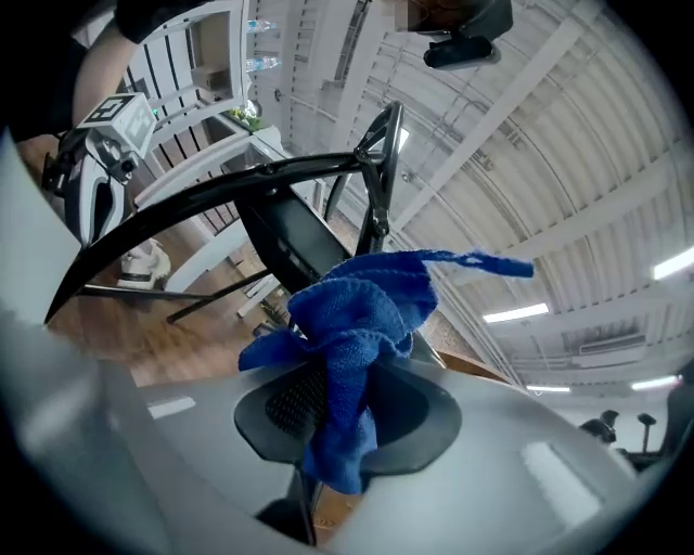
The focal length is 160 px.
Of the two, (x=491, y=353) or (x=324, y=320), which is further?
(x=491, y=353)

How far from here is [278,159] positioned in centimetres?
63.9

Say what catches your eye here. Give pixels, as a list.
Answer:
- cloth [352, 324]

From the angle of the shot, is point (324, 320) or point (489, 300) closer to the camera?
point (324, 320)

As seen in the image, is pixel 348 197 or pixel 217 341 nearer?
pixel 217 341

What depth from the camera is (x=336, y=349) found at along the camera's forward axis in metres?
0.080

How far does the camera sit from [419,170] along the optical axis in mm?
2272

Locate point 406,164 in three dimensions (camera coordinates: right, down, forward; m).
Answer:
(0.937, -1.820, 2.338)

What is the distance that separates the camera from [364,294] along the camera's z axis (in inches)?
3.51

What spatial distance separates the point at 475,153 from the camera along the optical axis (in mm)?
1518

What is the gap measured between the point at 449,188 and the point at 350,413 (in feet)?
9.456

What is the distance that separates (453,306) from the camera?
3221mm

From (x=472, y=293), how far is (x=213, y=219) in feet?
16.803

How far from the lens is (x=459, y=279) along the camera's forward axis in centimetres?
289.9

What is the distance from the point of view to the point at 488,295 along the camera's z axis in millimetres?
2719

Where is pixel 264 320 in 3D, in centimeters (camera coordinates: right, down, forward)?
(-97.5, 53.0, 170.8)

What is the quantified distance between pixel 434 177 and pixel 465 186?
1.731 ft

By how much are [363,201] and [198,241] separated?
2860 millimetres
